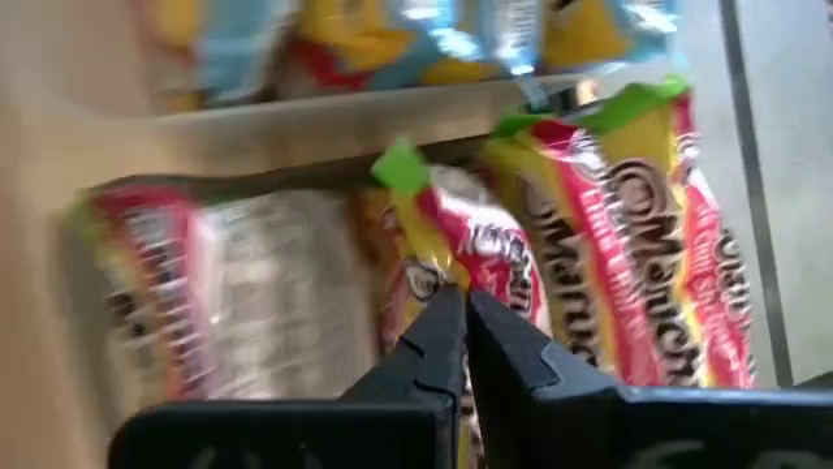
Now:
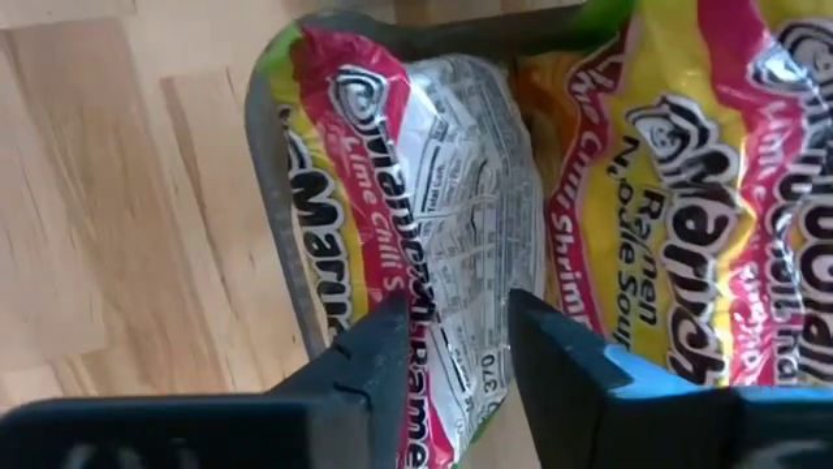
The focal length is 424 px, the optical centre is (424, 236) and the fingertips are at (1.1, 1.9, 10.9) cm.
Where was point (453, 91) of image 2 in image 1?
[258, 224]
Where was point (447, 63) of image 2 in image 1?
[259, 201]
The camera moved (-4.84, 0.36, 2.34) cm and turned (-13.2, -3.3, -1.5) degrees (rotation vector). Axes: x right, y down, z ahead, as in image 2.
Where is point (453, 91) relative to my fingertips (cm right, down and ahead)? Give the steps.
In image 1: (258, 224)
Lens distortion: small
With the camera's turn undone = (258, 224) rotated by (13.2, 3.3, 1.5) degrees = (282, 121)
Parallax in x = 282 - 453 = -171 px
Pixels from centre = 282 - 424 = -142 px
Depth = (focal length * move right - pixels from centre * move ahead) / parallax = (424 * (-4.84) - (-142) * 2.34) / (-171) = (-2052.16 - (-332.28)) / (-171) = -1719.88 / (-171) = 10.1 cm
Right of the camera = (x - centre x) * depth / focal length = (453 - 424) * 10.1 / 424 = 0.7 cm
Down from the camera = (y - centre y) * depth / focal length = (91 - 236) * 10.1 / 424 = -3.5 cm
From the fingertips = (right, down, depth) - fingertips = (0.7, -3.5, 10.1) - (1.1, 1.9, 10.9) = (-0.4, -5.4, -0.8) cm
Between the fingers? no
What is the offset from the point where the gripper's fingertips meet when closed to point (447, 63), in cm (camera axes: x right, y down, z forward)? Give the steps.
In image 1: (259, 201)
Lens distortion: small
With the camera's turn undone = (259, 201) rotated by (13.2, 3.3, 1.5) degrees = (282, 97)
Parallax in x = 282 - 447 = -165 px
Pixels from centre = 282 - 424 = -142 px
Depth = (focal length * move right - pixels from centre * move ahead) / parallax = (424 * (-4.84) - (-142) * 2.34) / (-165) = (-2052.16 - (-332.28)) / (-165) = -1719.88 / (-165) = 10.4 cm
Right of the camera = (x - centre x) * depth / focal length = (447 - 424) * 10.4 / 424 = 0.6 cm
Down from the camera = (y - centre y) * depth / focal length = (63 - 236) * 10.4 / 424 = -4.2 cm
From the fingertips = (right, down, depth) - fingertips = (0.6, -4.2, 10.4) - (1.1, 1.9, 10.9) = (-0.5, -6.1, -0.5) cm
Between the fingers? no
